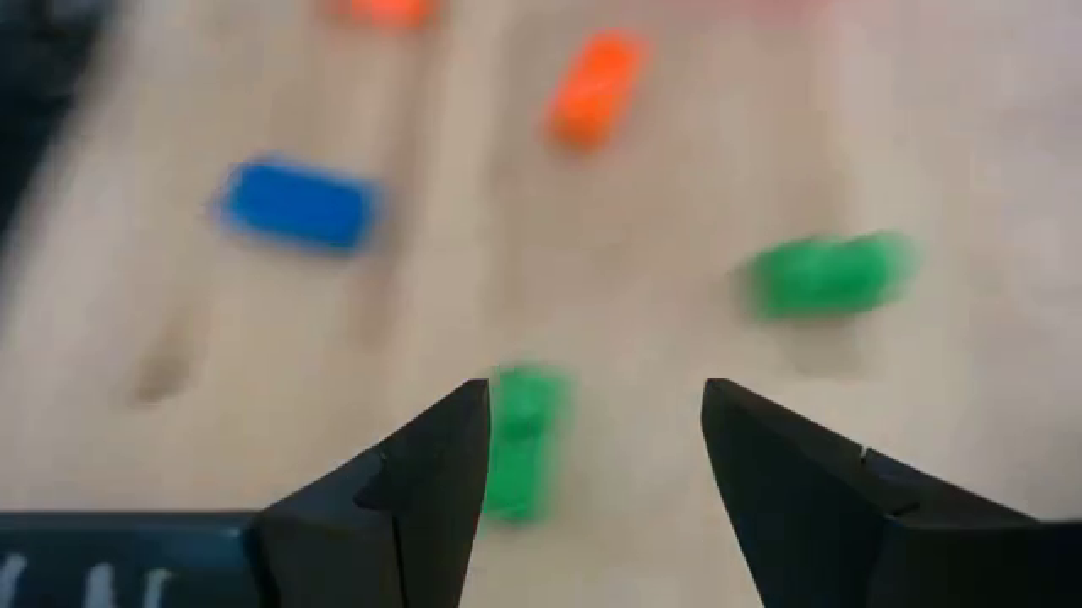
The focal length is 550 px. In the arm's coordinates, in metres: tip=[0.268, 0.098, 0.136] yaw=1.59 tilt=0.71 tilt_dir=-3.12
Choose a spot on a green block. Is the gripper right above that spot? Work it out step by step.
Green block: pixel (521, 443)
Spot straight below the gripper: (568, 460)
Offset right in the picture ≈ -0.020 m
Offset up in the picture ≈ 0.003 m
Picture right, in the arm's axes = (cos(yaw), sin(yaw)) = (cos(1.59), sin(1.59)) = (-0.019, 1.000)
Picture up, in the arm's axes = (-sin(yaw), cos(yaw)) = (-1.000, -0.019)
Move = offset right × picture right + offset up × picture up = -0.020 × (-0.019, 1.000) + 0.003 × (-1.000, -0.019) = (-0.003, -0.020) m
Goal = tip + move = (0.268, 0.098) + (-0.003, -0.020) = (0.265, 0.078) m
Distance to move = √((-0.003)² + (-0.020)²) = 0.02022 m
Lined up (within 0.02 m)? 0.02022 ≥ 0.02, so no
